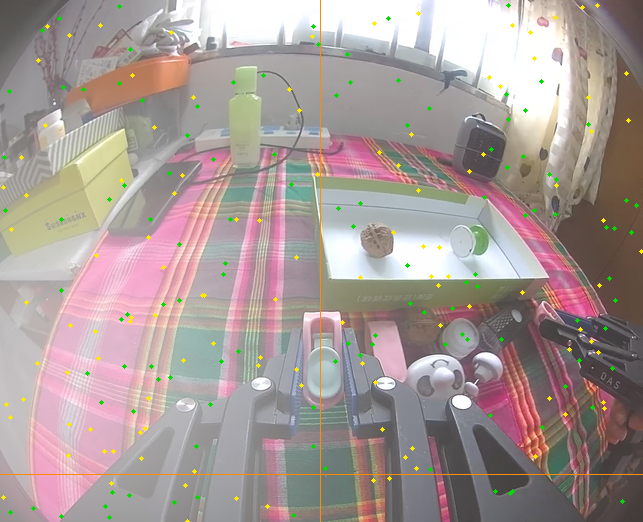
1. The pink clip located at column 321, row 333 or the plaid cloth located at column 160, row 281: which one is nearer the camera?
the pink clip
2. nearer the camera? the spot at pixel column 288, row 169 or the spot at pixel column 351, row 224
the spot at pixel column 351, row 224
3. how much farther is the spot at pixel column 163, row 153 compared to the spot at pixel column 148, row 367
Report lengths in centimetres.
about 26.8 centimeters
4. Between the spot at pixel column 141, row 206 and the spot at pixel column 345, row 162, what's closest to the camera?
the spot at pixel column 141, row 206
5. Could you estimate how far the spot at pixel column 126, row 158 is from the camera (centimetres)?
about 27.3 centimeters
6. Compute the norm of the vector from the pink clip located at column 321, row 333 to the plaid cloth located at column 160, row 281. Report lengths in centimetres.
about 15.4 centimeters
